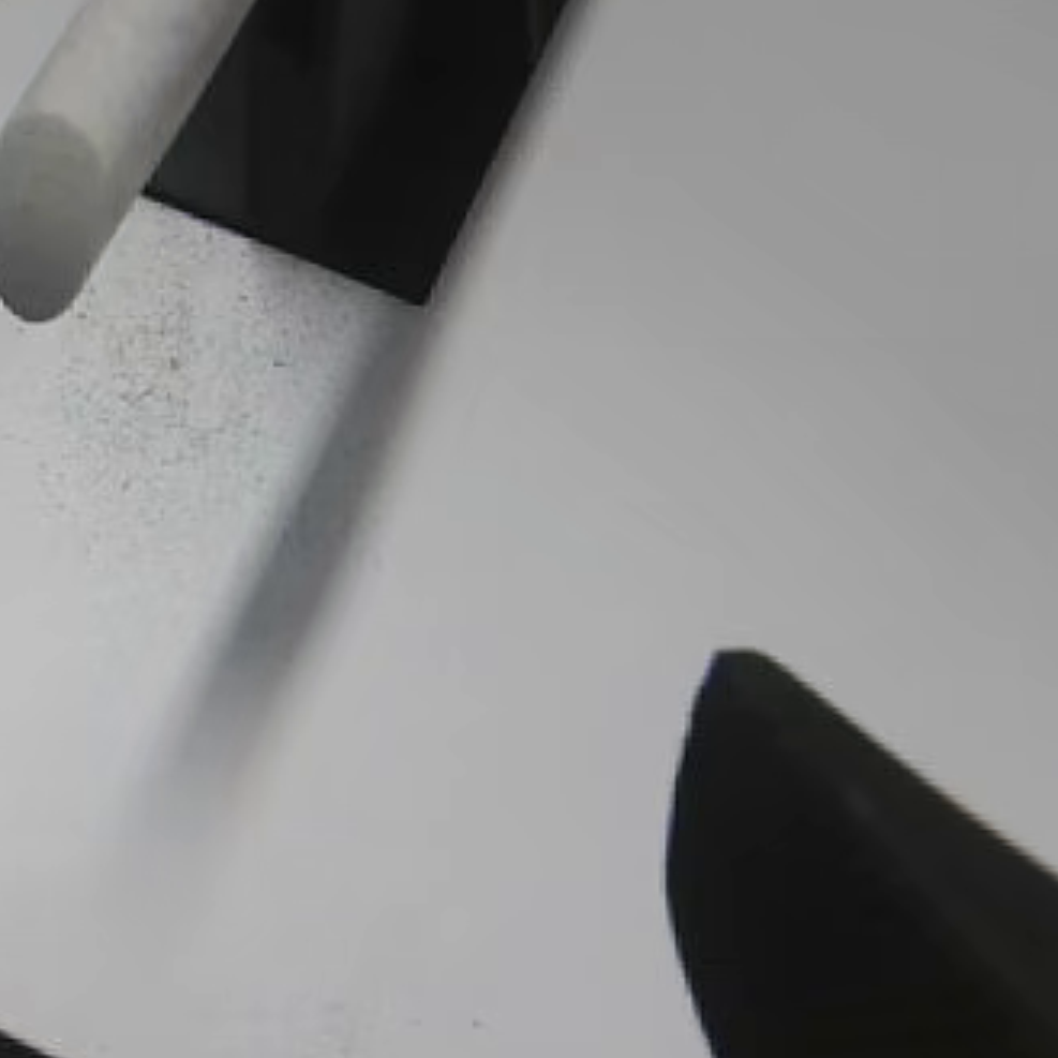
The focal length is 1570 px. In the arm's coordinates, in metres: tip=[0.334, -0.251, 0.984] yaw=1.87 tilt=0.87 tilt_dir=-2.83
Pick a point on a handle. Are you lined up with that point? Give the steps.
Handle: at (104, 110)
Where the gripper would land, going straight down: (275, 1044)
Offset right in the image: about -0.023 m
Offset up in the image: about 0.108 m
Image right, in the arm's axes = (cos(yaw), sin(yaw)) = (cos(1.87), sin(1.87)) = (-0.295, 0.956)
Image up, in the arm's axes = (-sin(yaw), cos(yaw)) = (-0.956, -0.295)
Move = offset right * image right + offset up * image up = -0.023 * (-0.295, 0.956) + 0.108 * (-0.956, -0.295) = (-0.096, -0.054) m
Target = tip + move = (0.334, -0.251) + (-0.096, -0.054) = (0.238, -0.305) m
Distance to move = sqrt((-0.096)^2 + (-0.054)^2) = 0.110 m
Lined up (within 0.02 m)? 0.110 >= 0.02, so no
